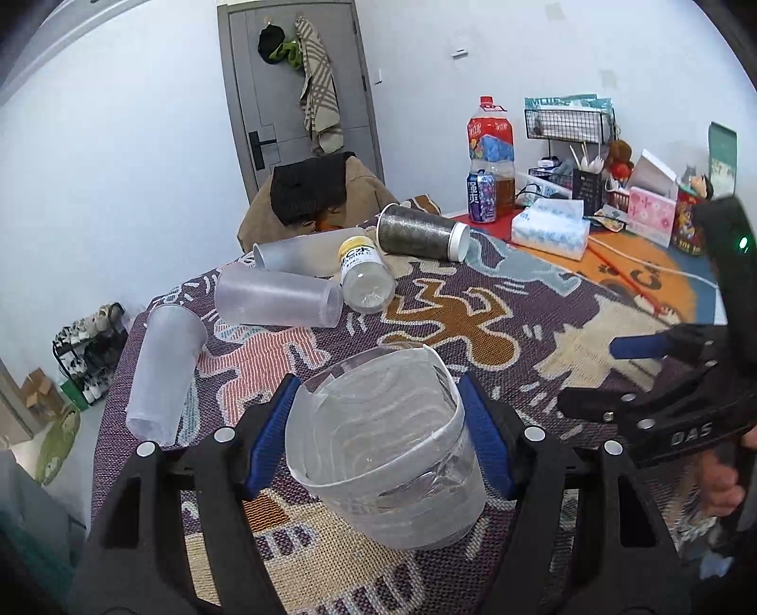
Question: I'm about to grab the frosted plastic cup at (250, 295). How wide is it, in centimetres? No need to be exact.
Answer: roughly 7 centimetres

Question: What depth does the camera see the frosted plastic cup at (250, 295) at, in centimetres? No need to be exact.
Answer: roughly 34 centimetres

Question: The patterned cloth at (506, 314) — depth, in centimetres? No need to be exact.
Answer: roughly 32 centimetres

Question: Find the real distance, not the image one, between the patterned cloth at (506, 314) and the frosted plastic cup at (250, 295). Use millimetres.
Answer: roughly 308 millimetres

